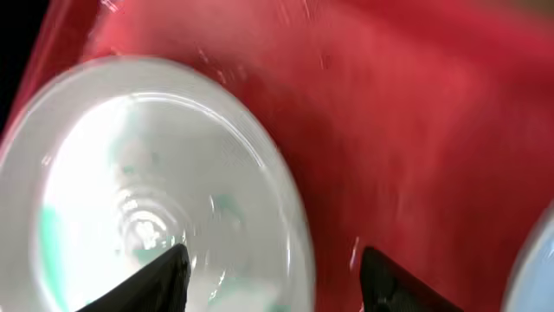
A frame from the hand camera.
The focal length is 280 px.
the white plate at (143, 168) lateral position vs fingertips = left: 3 in
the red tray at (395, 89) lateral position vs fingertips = right: 2 in
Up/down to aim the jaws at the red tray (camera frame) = up
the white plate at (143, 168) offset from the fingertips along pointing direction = 2 in
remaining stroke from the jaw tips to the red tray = 2 in
